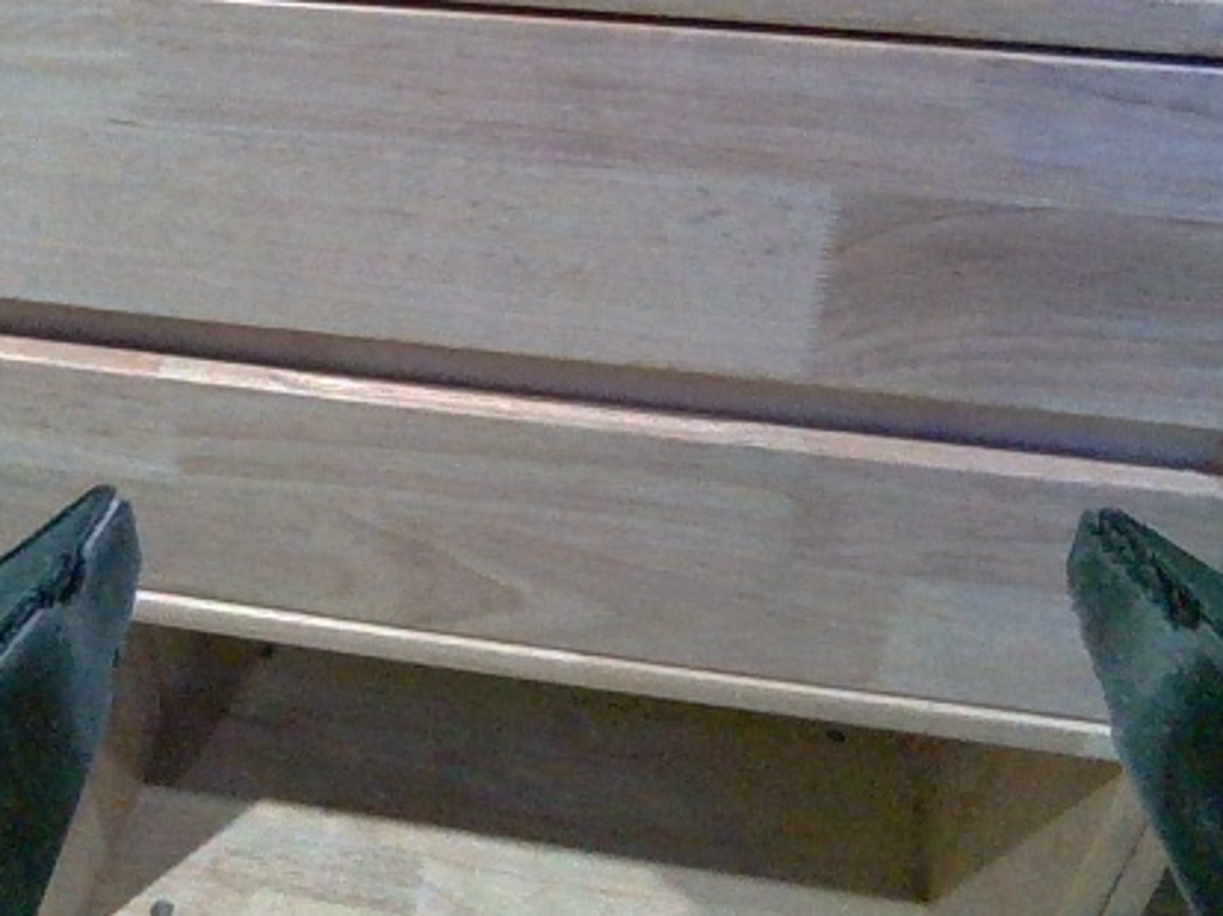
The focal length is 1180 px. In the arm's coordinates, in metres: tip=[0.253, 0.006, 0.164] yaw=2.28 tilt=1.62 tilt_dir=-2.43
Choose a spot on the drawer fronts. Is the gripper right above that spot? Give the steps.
Drawer fronts: at (556, 202)
Spot straight below the gripper: (575, 829)
Gap right in the picture ≈ 0.014 m
Gap up in the picture ≈ 0.288 m
Picture right, in the arm's axes = (cos(yaw), sin(yaw)) = (cos(2.28), sin(2.28)) = (-0.651, 0.759)
Picture up, in the arm's axes = (-sin(yaw), cos(yaw)) = (-0.759, -0.651)
Move = gap right × picture right + gap up × picture up = 0.014 × (-0.651, 0.759) + 0.288 × (-0.759, -0.651) = (-0.228, -0.177) m
New position = tip + move = (0.253, 0.006) + (-0.228, -0.177) = (0.025, -0.171) m
Length of the move = √((-0.228)² + (-0.177)²) = 0.289 m
Lined up (within 0.02 m)? 0.289 ≥ 0.02, so no
